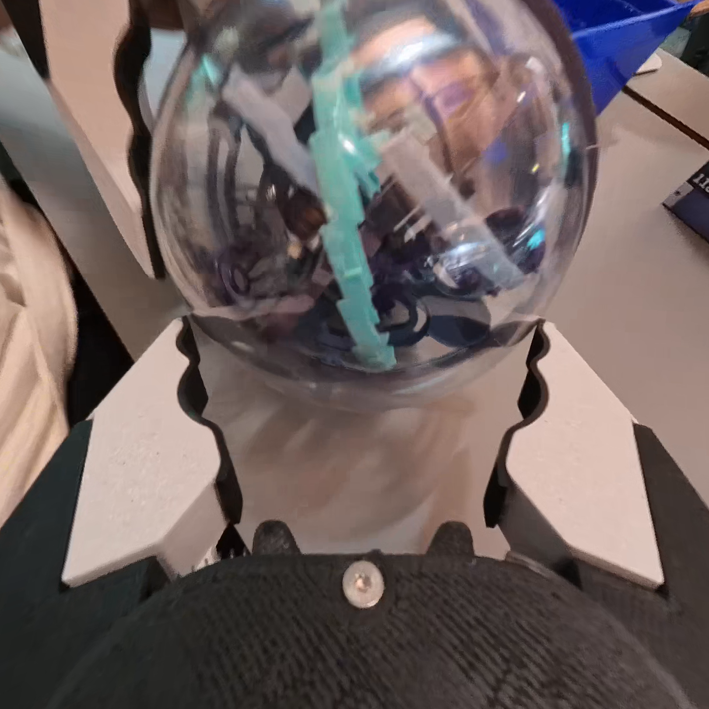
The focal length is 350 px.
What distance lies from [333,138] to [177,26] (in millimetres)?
151

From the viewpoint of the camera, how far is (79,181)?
0.764 feet

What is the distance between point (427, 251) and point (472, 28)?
0.196 feet

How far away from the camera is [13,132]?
24.2 cm

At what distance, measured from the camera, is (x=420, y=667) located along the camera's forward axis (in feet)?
0.144

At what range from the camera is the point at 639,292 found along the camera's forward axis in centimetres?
26.5

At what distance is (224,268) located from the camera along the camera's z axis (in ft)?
0.334

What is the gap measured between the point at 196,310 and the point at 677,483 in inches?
5.08

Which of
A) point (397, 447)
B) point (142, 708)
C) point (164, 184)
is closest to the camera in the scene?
point (142, 708)

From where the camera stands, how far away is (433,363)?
111 millimetres

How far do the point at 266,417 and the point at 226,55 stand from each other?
0.150m

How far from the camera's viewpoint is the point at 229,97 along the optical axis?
0.089 meters

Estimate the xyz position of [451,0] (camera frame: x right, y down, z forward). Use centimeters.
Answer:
(2.5, -9.2, 8.6)

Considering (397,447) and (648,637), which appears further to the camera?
(397,447)

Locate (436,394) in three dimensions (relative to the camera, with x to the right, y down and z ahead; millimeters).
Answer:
(29, 14, 125)

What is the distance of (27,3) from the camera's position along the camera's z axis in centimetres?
10.6

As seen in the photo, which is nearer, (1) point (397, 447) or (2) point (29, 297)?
(1) point (397, 447)

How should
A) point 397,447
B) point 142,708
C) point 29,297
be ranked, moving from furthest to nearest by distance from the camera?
point 29,297
point 397,447
point 142,708

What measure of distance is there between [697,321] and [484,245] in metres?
0.283

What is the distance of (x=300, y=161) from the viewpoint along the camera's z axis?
0.278 ft

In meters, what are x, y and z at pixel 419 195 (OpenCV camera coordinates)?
(0.016, -0.039, 0.084)

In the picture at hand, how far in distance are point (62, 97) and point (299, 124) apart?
0.090m
